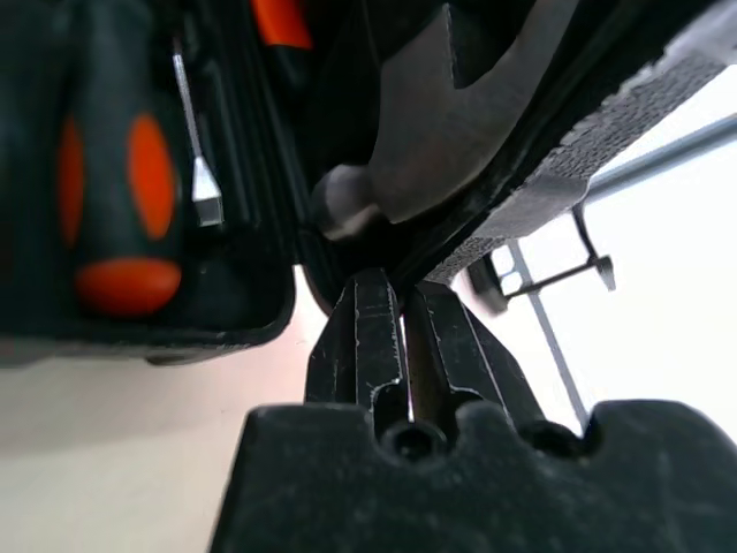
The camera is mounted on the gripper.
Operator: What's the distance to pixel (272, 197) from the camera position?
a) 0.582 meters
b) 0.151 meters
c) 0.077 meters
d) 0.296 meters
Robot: b
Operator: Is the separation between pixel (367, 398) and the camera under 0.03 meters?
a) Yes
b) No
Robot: b
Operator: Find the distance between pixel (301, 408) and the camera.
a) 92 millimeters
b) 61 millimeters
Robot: b
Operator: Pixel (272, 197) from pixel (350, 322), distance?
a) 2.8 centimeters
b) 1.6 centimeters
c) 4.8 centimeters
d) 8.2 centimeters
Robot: d
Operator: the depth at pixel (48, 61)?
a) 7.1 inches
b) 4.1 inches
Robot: b
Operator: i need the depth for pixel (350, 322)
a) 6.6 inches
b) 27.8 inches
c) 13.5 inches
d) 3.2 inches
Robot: d
